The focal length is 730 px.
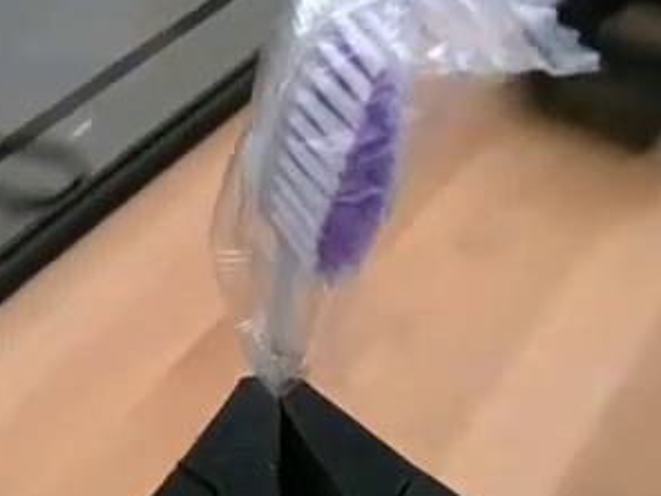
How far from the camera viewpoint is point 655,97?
21.49 inches

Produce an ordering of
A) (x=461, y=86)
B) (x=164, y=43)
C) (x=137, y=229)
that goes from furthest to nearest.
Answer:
(x=164, y=43)
(x=461, y=86)
(x=137, y=229)

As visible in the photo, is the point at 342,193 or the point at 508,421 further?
the point at 508,421

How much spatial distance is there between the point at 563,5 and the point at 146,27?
1.935 metres

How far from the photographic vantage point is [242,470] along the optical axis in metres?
0.074

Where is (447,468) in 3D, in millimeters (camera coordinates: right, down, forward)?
(54, 104, 352)

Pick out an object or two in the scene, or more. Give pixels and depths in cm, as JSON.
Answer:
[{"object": "wrapped toothbrush", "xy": [329, 182], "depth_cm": 10.5}]

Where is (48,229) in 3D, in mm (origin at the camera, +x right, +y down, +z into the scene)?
(-174, -12, 426)

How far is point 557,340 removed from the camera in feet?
1.331

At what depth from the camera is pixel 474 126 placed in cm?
52.7

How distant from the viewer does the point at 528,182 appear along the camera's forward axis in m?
0.488

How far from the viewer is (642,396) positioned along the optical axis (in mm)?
384

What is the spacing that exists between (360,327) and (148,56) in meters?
2.009

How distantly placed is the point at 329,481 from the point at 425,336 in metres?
0.334

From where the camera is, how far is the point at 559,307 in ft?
1.382

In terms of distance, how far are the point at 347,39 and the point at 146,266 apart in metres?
0.347

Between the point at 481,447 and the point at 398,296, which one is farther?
the point at 398,296

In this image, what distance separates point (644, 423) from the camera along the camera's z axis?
374 mm
